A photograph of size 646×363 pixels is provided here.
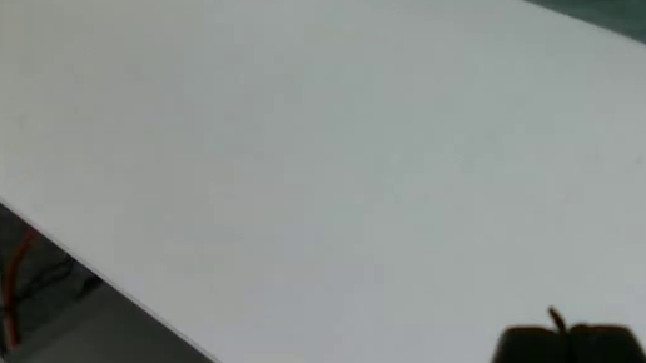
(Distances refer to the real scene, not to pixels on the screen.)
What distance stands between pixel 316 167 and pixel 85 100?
7.8 centimetres

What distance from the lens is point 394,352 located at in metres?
0.32

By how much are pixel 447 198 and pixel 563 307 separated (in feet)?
0.14

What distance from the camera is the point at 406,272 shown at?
1.026 ft

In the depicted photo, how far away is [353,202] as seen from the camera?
31.8 centimetres

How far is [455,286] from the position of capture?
0.31 metres

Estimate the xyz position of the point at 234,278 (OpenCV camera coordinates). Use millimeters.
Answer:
(-24, 28, 337)

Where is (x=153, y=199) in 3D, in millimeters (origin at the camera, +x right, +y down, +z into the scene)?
(-49, 5, 348)

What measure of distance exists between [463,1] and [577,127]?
4.6 cm

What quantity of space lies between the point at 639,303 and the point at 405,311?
6.5 cm

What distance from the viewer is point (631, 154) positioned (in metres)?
0.28

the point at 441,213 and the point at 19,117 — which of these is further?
the point at 19,117

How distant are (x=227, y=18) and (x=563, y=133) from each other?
0.10 metres

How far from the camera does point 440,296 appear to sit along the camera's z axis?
309 mm

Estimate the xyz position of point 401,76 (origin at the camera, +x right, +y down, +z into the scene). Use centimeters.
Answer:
(2.1, -2.8, 31.0)

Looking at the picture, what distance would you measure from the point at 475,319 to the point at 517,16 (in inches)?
3.22

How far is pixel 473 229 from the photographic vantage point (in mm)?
303

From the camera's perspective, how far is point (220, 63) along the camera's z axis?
335 millimetres

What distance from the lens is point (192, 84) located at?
340 millimetres
